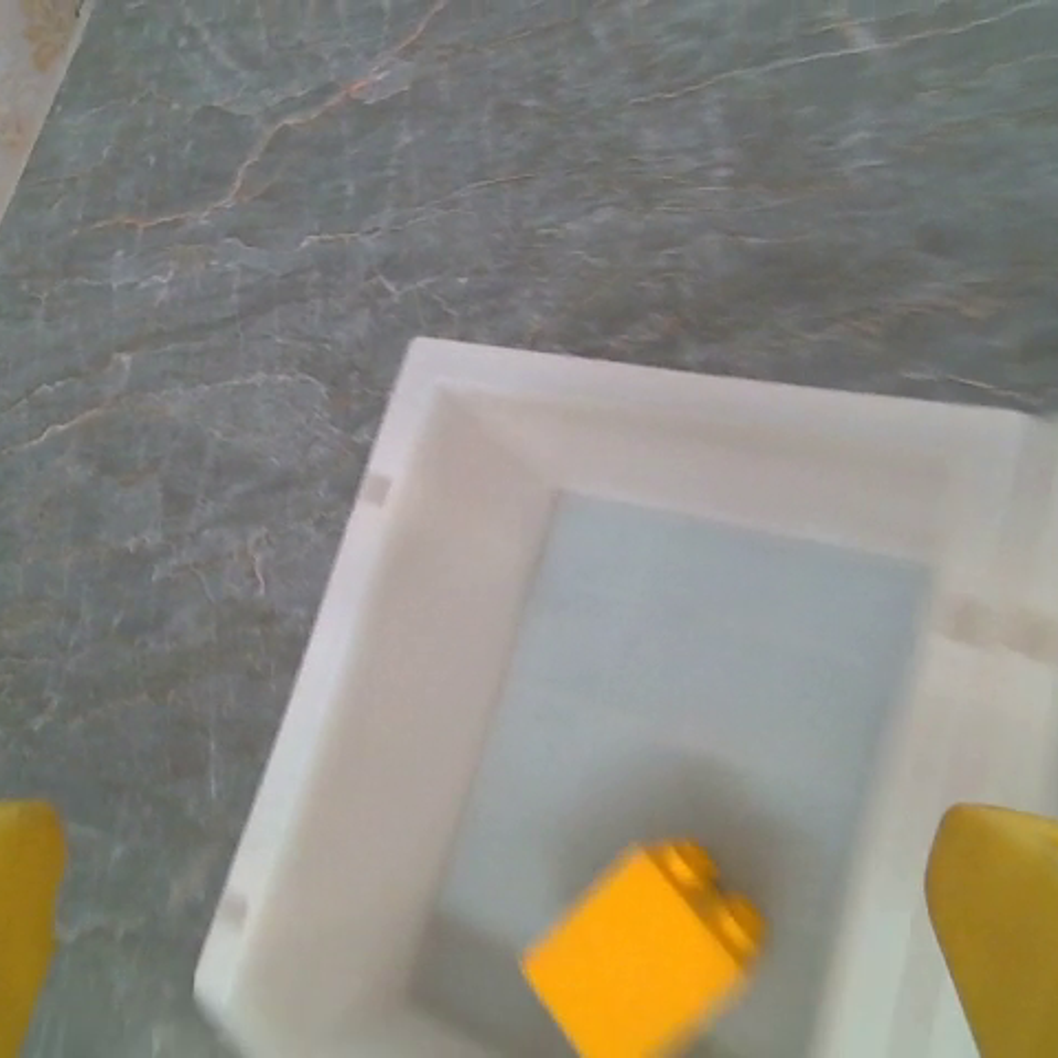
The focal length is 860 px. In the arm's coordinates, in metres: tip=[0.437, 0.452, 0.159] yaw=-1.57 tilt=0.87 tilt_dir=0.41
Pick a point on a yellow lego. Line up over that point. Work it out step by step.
Yellow lego: pixel (646, 957)
Going straight down, the gripper lands at: (734, 828)
Offset right in the image ~ -0.014 m
Offset up in the image ~ -0.025 m
Image right, in the arm's axes = (cos(yaw), sin(yaw)) = (cos(-1.57), sin(-1.57)) = (0.001, -1.000)
Image up, in the arm's axes = (-sin(yaw), cos(yaw)) = (1.000, 0.001)
Move = offset right * image right + offset up * image up = -0.014 * (0.001, -1.000) + (-0.025) * (1.000, 0.001) = (-0.025, 0.014) m
Goal = tip + move = (0.437, 0.452) + (-0.025, 0.014) = (0.412, 0.466) m
Length of the move = sqrt((-0.025)**2 + 0.014**2) = 0.029 m
Lined up to begin with (within 0.02 m)? 0.029 >= 0.02, so no
